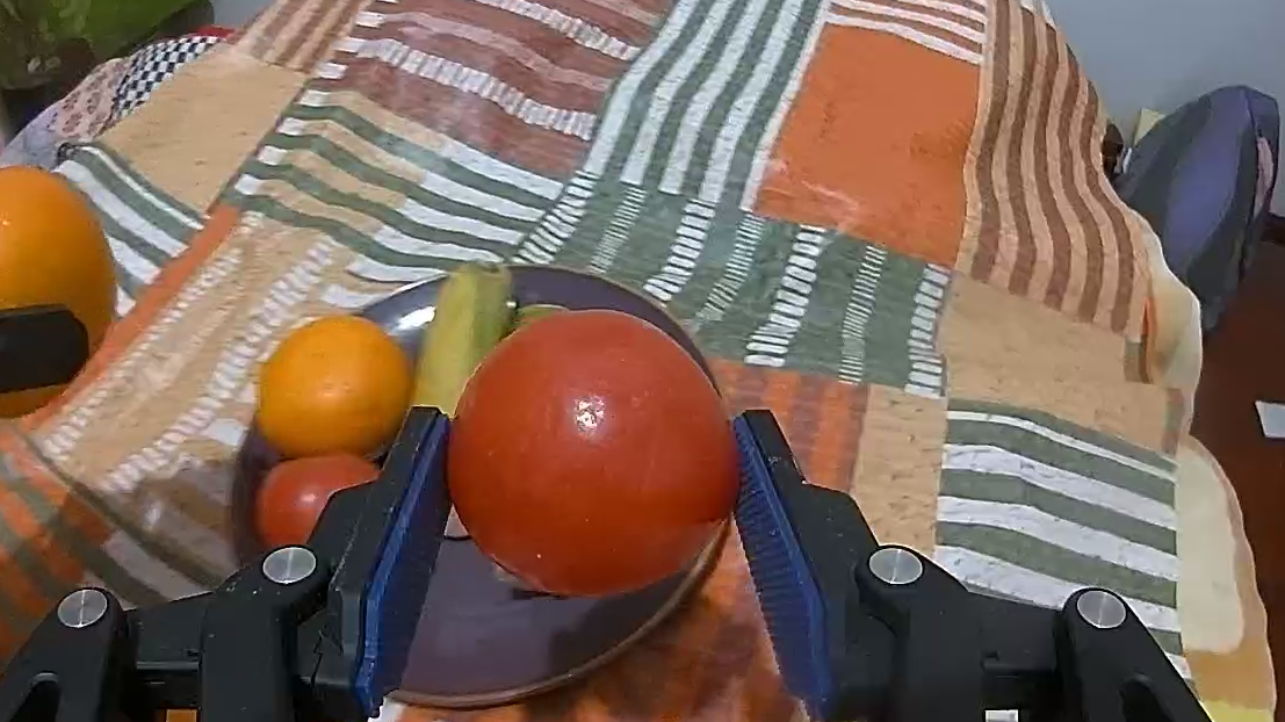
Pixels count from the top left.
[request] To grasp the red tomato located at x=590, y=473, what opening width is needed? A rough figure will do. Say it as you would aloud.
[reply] Five centimetres.
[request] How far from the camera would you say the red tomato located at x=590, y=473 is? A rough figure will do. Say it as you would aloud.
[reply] Ten centimetres.
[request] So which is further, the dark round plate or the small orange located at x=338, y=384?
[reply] The small orange.
